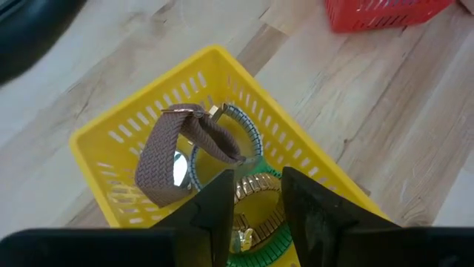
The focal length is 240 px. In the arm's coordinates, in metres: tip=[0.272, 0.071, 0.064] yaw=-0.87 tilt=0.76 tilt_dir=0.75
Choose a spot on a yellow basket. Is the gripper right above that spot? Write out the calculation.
Yellow basket: at (111, 137)
Spot straight below the gripper: (259, 184)
Gap right in the image ≈ -0.095 m
Gap up in the image ≈ 0.036 m
Image right, in the arm's axes = (cos(yaw), sin(yaw)) = (cos(-0.87), sin(-0.87)) = (0.645, -0.764)
Image up, in the arm's axes = (-sin(yaw), cos(yaw)) = (0.764, 0.645)
Move = gap right * image right + gap up * image up = -0.095 * (0.645, -0.764) + 0.036 * (0.764, 0.645) = (-0.034, 0.096) m
Goal = tip + move = (0.272, 0.071) + (-0.034, 0.096) = (0.238, 0.167) m
Length of the move = sqrt((-0.034)^2 + 0.096^2) = 0.102 m
Lined up (within 0.02 m)? 0.102 >= 0.02, so no
